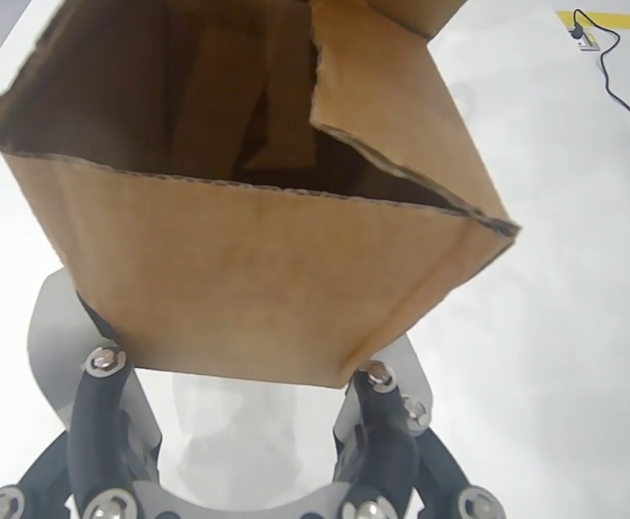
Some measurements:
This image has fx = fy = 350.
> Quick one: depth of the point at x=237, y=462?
roughly 0.16 m
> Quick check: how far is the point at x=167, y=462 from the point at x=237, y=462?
roughly 0.04 m
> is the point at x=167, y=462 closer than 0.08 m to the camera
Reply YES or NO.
NO
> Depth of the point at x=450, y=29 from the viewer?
roughly 0.36 m
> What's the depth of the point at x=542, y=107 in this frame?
roughly 0.31 m
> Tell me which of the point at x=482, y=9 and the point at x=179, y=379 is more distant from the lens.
the point at x=482, y=9
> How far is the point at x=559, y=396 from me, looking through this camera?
roughly 0.20 m
